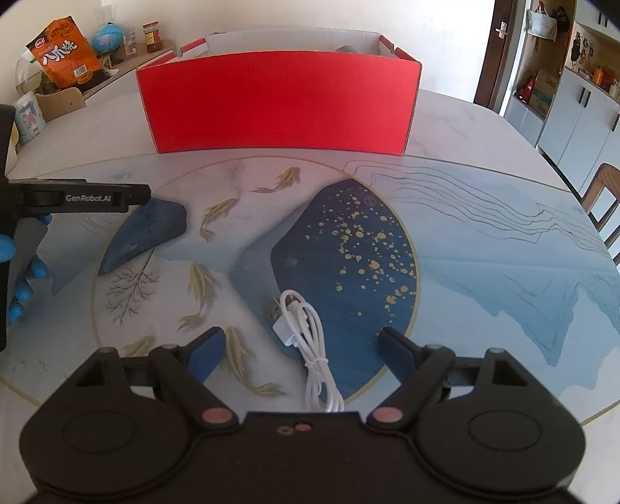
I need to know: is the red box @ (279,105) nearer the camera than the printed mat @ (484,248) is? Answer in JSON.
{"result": false}
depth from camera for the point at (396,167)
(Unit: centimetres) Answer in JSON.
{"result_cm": 26.8}
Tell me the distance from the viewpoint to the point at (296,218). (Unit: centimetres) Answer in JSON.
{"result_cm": 22.1}
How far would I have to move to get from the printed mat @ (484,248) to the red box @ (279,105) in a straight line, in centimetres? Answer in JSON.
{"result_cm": 22.4}
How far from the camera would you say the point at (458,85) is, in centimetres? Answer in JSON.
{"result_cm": 92.1}
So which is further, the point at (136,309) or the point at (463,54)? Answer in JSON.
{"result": "point at (463,54)"}
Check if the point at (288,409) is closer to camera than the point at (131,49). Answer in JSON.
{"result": true}
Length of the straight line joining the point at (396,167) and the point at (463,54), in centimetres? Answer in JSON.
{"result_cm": 108.0}
